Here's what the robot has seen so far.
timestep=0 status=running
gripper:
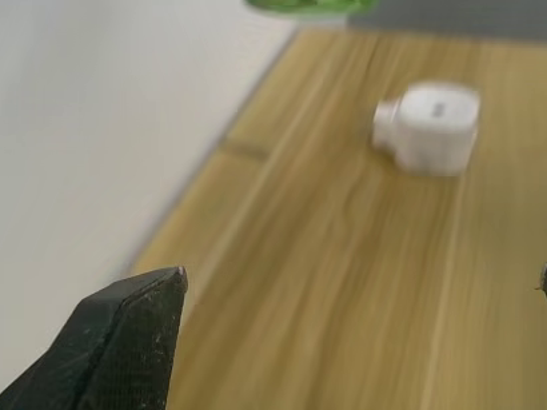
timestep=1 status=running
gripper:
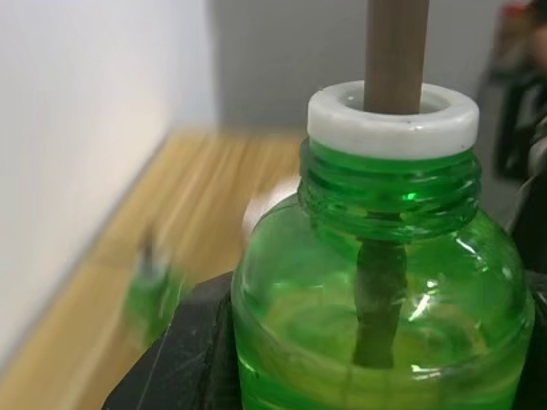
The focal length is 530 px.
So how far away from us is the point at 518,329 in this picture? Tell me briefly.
0.067 meters from the camera.
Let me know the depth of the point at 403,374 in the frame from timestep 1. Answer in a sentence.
The camera is 0.064 meters from the point at 403,374 in the frame from timestep 1.
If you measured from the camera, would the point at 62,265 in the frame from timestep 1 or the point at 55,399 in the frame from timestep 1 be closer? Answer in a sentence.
The point at 55,399 in the frame from timestep 1 sits closer.
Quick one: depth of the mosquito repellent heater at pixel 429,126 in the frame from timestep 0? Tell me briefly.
0.374 meters from the camera.
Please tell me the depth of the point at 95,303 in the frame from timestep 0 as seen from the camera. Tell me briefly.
Roughly 0.080 meters from the viewpoint.
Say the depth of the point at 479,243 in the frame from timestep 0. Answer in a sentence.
That's 0.319 meters.
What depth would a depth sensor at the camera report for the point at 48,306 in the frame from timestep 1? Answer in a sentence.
The camera is 0.380 meters from the point at 48,306 in the frame from timestep 1.
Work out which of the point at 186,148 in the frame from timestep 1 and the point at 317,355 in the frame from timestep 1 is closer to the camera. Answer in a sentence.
It looks like the point at 317,355 in the frame from timestep 1 is nearer.
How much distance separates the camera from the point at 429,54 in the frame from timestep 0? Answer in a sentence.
I'd estimate 0.529 meters.
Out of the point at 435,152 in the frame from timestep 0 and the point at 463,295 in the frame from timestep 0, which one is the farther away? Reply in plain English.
The point at 435,152 in the frame from timestep 0, by depth.
